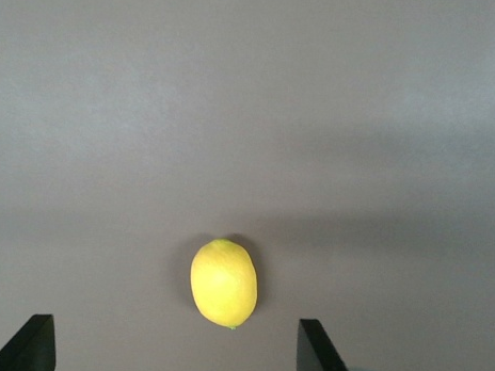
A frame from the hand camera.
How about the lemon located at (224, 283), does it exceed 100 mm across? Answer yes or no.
No
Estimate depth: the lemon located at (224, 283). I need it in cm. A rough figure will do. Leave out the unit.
37
